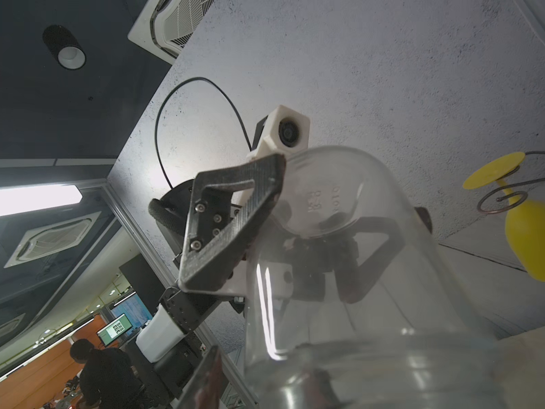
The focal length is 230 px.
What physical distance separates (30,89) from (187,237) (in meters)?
2.060

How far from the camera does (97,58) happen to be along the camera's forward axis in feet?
5.002

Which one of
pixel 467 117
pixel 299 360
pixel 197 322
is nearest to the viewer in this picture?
pixel 299 360

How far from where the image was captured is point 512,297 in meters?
0.494

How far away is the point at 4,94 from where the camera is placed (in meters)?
1.321

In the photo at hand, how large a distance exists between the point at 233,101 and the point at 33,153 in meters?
1.943

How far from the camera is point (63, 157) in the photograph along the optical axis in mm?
1760

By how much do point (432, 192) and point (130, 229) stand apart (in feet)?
2.757

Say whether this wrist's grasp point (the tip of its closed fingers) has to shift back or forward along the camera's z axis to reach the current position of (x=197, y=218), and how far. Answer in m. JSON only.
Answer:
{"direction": "forward", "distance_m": 0.025}

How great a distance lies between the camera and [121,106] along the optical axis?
184.5cm

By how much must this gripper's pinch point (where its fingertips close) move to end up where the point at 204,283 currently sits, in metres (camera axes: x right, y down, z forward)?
(-0.029, -0.019, 0.017)

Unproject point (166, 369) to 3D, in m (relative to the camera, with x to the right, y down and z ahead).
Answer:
(-0.177, 0.255, 0.356)

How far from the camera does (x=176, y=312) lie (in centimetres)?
24.4

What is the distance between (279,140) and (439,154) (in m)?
0.470

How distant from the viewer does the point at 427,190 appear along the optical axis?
1.675 ft

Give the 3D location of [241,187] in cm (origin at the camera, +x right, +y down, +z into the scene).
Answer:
(-1.5, -0.7, 11.0)

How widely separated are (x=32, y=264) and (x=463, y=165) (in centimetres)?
319.7

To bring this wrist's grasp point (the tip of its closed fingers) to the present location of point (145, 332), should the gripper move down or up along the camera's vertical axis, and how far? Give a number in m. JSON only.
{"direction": "down", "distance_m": 0.128}

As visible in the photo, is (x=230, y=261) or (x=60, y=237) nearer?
(x=230, y=261)

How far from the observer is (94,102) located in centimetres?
168.3

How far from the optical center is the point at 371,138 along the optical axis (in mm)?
521

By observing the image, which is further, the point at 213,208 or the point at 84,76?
the point at 84,76

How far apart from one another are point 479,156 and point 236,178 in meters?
0.565

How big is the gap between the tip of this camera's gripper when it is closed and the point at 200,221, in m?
0.063

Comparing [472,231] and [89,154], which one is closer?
[472,231]

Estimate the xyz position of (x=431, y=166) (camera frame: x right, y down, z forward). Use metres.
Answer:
(0.329, -0.072, 0.502)

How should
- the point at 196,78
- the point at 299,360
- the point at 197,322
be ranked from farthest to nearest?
the point at 196,78 > the point at 197,322 > the point at 299,360
